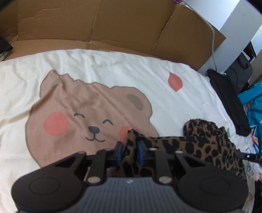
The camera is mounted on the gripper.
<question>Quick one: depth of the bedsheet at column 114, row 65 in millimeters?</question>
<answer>254mm.</answer>
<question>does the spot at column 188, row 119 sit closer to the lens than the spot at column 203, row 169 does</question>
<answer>No.</answer>
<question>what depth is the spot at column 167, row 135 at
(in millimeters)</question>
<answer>207mm.</answer>
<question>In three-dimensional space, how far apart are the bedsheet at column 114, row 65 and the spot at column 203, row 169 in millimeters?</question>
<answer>255mm.</answer>
